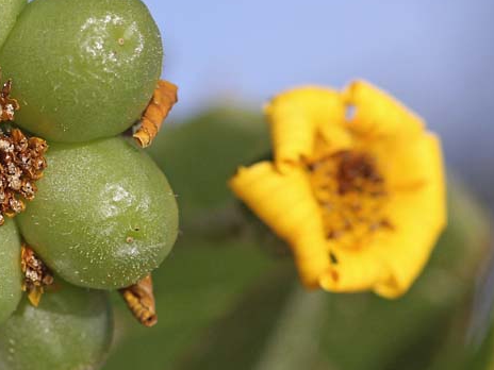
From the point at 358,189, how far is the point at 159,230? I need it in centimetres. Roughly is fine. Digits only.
2
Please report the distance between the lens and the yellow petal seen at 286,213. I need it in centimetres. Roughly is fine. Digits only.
8
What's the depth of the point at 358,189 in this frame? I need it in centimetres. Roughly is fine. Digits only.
9
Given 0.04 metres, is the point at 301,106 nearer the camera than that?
No
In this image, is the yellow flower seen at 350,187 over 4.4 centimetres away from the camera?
Yes
